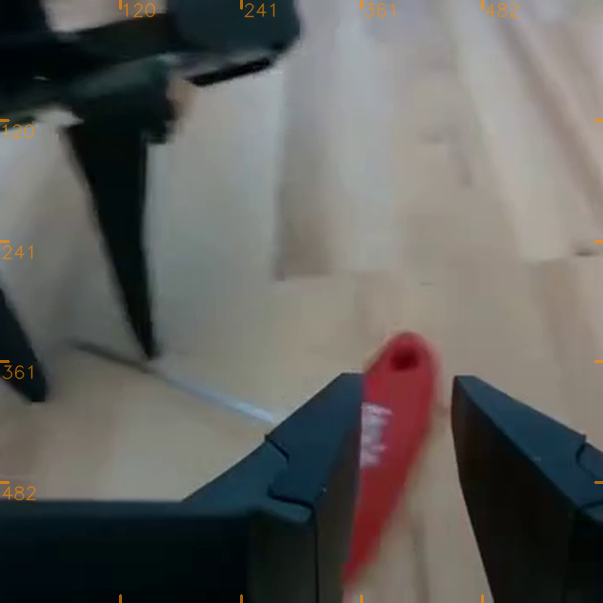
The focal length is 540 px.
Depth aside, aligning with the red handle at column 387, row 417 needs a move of 3 millimetres to the left and 21 millimetres down.
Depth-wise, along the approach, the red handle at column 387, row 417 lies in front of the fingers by 28 millimetres.
